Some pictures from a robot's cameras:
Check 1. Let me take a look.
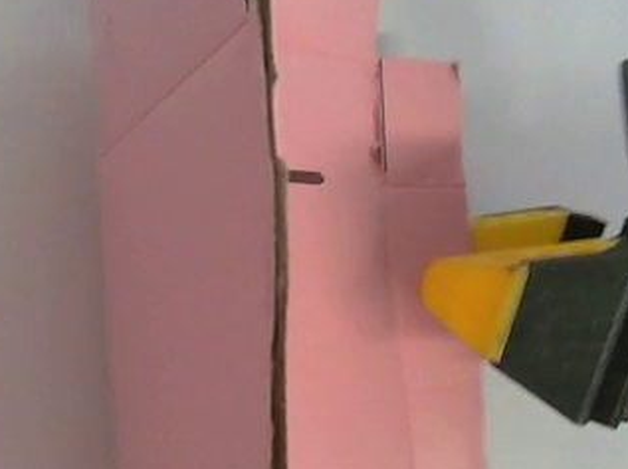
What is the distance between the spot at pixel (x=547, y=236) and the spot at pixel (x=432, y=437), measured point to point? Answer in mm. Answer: 95
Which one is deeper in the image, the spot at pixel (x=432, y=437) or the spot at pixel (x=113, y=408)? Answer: spot at pixel (x=432, y=437)
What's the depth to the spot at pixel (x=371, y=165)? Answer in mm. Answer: 298
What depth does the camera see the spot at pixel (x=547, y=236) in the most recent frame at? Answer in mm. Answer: 319
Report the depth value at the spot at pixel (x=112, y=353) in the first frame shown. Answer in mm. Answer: 210
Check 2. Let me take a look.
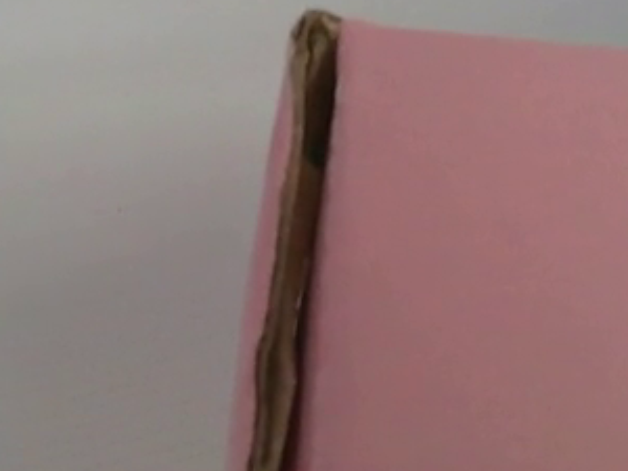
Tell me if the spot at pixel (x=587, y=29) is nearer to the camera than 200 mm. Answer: No
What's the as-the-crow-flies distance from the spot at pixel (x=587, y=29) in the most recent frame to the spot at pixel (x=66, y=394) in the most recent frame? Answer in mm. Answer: 312
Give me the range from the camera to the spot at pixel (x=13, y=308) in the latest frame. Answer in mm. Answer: 252
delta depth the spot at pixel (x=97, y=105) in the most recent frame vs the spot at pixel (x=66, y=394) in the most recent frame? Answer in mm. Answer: 65
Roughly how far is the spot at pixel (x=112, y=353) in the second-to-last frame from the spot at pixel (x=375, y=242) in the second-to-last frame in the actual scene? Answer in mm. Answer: 117
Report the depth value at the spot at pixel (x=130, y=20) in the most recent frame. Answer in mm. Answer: 337
